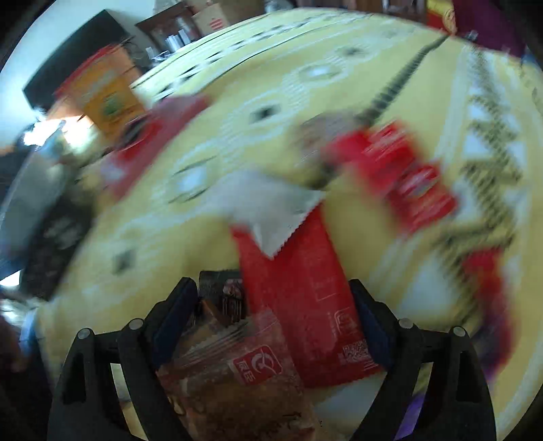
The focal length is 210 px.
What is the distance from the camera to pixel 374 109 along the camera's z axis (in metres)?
0.15

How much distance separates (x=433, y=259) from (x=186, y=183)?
0.629 feet

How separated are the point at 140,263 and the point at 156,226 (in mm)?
34

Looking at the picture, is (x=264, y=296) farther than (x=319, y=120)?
No

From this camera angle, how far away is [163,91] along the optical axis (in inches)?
12.77

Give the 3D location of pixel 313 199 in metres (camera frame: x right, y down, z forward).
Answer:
(0.025, -0.015, 0.119)

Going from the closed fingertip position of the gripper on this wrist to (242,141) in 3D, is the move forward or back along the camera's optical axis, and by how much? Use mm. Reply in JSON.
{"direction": "forward", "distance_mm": 44}

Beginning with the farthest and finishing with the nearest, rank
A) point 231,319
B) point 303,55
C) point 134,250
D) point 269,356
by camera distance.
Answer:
point 303,55, point 134,250, point 231,319, point 269,356

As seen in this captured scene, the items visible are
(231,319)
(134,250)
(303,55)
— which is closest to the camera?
(231,319)

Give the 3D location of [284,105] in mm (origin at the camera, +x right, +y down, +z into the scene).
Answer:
(14, -119, 181)

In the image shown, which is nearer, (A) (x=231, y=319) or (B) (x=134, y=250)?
(A) (x=231, y=319)

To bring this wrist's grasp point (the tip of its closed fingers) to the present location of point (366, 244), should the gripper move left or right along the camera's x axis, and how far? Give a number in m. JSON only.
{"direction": "right", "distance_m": 0.052}

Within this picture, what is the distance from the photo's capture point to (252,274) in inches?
4.33

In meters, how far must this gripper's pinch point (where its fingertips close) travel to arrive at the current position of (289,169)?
0.08

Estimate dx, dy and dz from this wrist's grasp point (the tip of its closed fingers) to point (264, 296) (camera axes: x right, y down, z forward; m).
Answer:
(-0.004, 0.000, -0.026)

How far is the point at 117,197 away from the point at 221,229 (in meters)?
0.17

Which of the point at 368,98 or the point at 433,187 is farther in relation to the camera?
the point at 368,98

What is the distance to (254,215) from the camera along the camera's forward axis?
0.13 meters

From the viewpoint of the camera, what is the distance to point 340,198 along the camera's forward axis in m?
0.12

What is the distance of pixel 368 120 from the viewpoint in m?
0.14

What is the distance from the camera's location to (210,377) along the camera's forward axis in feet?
0.24

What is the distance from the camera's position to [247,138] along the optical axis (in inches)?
6.80

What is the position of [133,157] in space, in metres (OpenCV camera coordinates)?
(-0.181, -0.091, 0.221)

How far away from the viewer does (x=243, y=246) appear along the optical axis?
120mm

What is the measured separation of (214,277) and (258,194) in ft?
0.19

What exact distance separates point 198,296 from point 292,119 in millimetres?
159

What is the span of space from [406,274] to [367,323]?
3.7 cm
